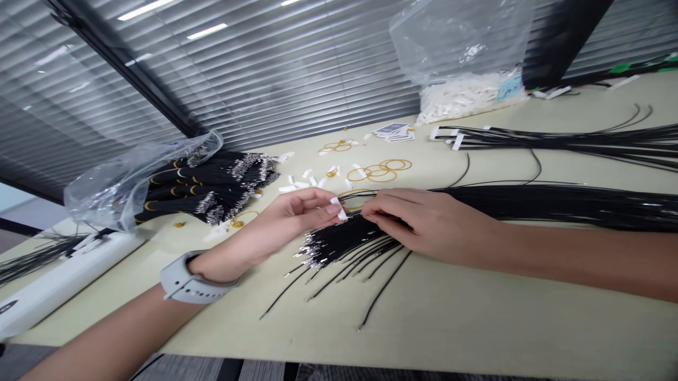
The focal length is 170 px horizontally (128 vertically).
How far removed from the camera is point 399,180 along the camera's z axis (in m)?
0.265

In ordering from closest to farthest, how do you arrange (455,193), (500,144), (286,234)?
(286,234), (455,193), (500,144)

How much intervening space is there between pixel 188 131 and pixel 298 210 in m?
0.637

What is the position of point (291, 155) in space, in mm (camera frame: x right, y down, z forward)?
(-127, -123, 438)

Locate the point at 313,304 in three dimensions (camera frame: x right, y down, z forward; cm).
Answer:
(-2.2, 12.7, 14.2)

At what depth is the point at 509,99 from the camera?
378 mm

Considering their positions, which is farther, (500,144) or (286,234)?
(500,144)

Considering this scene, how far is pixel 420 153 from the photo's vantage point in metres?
0.322

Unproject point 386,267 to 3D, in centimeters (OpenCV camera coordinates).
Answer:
(4.3, 9.3, 15.9)

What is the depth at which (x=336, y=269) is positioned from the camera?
165mm

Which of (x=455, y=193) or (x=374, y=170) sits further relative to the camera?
(x=374, y=170)

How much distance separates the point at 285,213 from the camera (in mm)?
161

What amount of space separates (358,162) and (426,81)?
12.33 inches

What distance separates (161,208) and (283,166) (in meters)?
0.251

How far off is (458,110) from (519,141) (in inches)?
6.91

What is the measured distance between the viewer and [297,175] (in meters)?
0.337

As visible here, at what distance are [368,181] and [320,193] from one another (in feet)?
0.371

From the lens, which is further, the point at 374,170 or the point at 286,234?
the point at 374,170

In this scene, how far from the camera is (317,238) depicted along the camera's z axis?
0.641ft

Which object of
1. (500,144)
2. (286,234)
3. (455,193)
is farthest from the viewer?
(500,144)

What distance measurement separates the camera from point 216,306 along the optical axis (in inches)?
6.02

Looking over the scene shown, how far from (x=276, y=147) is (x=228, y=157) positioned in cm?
20.5

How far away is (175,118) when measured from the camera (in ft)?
1.606
